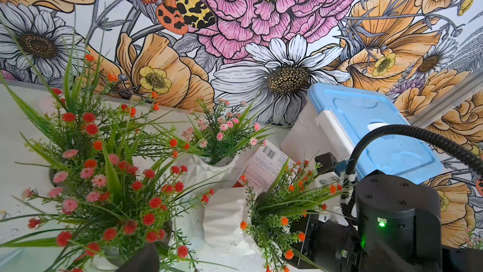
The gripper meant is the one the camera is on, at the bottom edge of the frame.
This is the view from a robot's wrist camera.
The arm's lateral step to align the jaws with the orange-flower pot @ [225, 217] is 5.9 cm to the left.
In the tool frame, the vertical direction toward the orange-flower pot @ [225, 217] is down.
